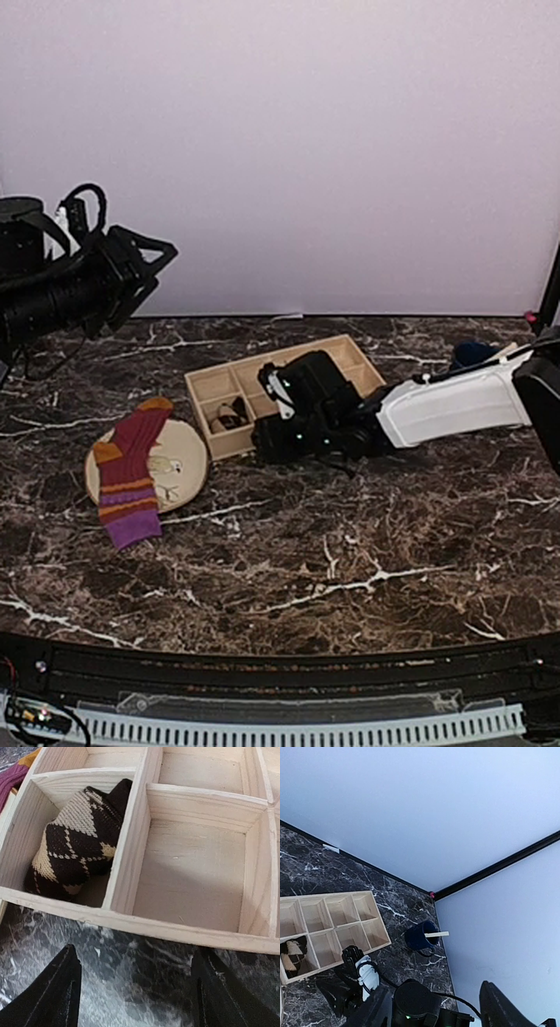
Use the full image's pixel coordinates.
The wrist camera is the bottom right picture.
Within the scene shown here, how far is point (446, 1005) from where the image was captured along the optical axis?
0.663 metres

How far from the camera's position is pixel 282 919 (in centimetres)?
34.9

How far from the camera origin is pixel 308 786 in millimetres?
405

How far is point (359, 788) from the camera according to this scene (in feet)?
1.477

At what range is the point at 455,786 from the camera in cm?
50.0

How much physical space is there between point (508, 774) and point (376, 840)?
17.93 inches

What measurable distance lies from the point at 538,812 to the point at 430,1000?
711mm

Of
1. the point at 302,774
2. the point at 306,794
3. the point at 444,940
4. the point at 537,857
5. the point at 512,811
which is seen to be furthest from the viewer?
the point at 444,940

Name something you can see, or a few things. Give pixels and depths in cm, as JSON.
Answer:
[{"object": "wooden tray", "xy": [325, 922], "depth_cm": 43.1}, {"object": "blue cup", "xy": [420, 936], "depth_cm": 63.2}, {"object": "argyle sock", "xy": [291, 955], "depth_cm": 30.7}]

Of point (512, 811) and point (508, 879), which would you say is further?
point (508, 879)

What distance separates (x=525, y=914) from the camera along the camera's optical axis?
29.34 inches

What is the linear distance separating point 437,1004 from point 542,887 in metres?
0.706

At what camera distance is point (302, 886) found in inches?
17.16

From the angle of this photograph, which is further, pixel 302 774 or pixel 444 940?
pixel 444 940

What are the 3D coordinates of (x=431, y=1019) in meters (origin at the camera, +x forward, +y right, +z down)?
(0.240, 0.014, 0.187)

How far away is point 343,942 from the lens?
1.523 ft

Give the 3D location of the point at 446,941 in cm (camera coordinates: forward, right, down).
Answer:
(93.4, 12.3, 25.9)

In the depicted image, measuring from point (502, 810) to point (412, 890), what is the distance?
1.572 feet
